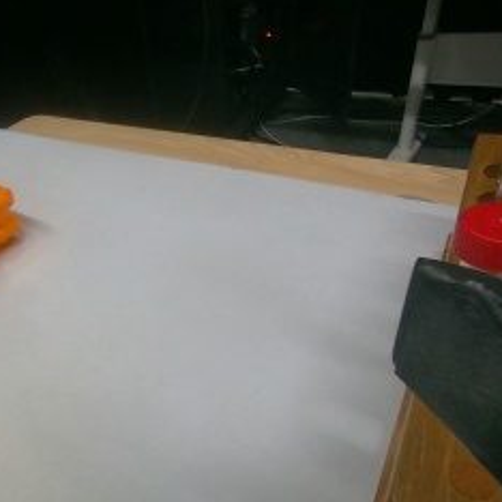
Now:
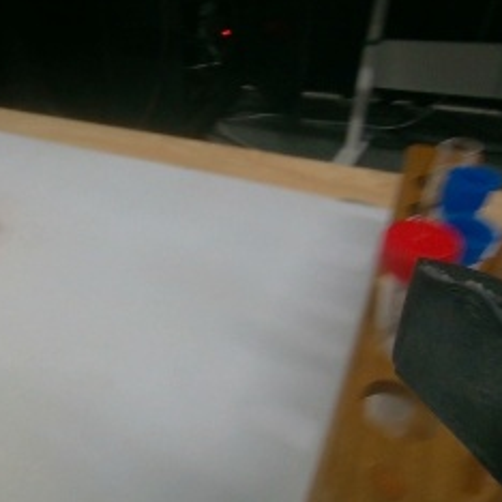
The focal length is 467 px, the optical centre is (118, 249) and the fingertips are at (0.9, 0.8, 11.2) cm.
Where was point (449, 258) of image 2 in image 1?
out of view
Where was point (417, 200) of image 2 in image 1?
[492, 189]
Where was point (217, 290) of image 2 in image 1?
[270, 289]
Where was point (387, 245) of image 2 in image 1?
[459, 236]
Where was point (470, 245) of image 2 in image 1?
out of view
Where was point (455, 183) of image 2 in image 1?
out of view
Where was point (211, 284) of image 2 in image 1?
[263, 282]
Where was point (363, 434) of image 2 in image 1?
[436, 429]
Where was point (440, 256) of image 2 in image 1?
out of view
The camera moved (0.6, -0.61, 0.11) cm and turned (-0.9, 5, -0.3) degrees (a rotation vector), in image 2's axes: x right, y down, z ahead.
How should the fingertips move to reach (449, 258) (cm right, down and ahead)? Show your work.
In image 1: out of view, so can't triangulate
Depth ~ 13.6 cm
Right of the camera = (x - centre x) * depth / focal length = (449 - 118) * 13.6 / 467 = 9.6 cm
Down from the camera = (y - centre y) * depth / focal length = (258 - 249) * 13.6 / 467 = 0.3 cm
Offset = (right, down, depth) - fingertips = (9.6, 0.3, 13.6) - (0.9, 0.8, 11.2) = (8.7, -0.5, 2.4) cm
Would closing now pinch that exact spot? no
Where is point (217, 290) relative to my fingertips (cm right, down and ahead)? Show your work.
In image 1: (270, 289)
Lens distortion: small
Without the rotation = (270, 289) rotated by (0.9, -5, 0.3) degrees = (226, 281)
Shift in x = 226 - 217 = 9 px, too small to triangulate
Depth ~ 32.2 cm
Right of the camera = (x - centre x) * depth / focal length = (217 - 118) * 32.2 / 467 = 6.8 cm
Down from the camera = (y - centre y) * depth / focal length = (290 - 249) * 32.2 / 467 = 2.8 cm
Offset = (right, down, depth) - fingertips = (6.8, 2.8, 32.2) - (0.9, 0.8, 11.2) = (5.9, 2.0, 21.0) cm
Would closing now pinch that exact spot? no
